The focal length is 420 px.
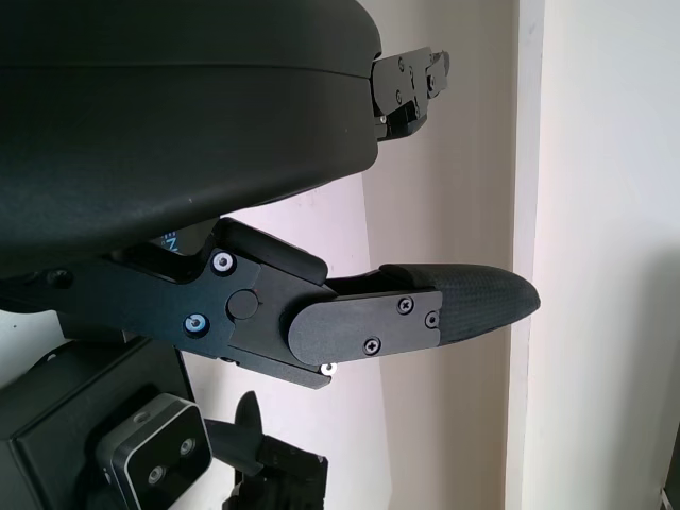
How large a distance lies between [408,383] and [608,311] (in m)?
0.272

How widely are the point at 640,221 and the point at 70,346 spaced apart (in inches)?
20.87

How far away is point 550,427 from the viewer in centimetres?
57.2

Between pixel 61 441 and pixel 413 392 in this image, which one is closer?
pixel 61 441

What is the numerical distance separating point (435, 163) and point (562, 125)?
0.137 meters

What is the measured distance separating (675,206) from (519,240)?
16.8 centimetres

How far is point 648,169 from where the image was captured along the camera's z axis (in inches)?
17.10

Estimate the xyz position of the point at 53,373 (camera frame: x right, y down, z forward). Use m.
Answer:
(-0.116, 0.050, 0.167)

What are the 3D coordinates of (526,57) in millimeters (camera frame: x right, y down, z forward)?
(178, -183, 393)

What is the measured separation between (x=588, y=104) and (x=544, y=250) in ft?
0.537

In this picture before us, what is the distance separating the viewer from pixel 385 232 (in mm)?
520

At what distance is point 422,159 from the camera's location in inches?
18.82

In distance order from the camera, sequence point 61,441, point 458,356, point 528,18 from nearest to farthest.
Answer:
point 61,441, point 528,18, point 458,356

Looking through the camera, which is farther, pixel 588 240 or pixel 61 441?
pixel 588 240

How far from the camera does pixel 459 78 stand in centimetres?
43.8

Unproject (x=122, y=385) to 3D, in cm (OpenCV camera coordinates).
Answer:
(-9.0, 5.6, 17.1)

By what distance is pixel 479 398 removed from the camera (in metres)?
0.575

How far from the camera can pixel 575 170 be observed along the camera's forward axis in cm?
45.2

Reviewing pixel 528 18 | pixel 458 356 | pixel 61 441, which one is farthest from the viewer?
pixel 458 356

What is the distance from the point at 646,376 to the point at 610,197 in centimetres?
23.8

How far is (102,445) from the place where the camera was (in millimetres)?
157

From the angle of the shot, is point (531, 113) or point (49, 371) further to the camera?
point (531, 113)

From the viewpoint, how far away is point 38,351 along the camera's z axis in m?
0.180
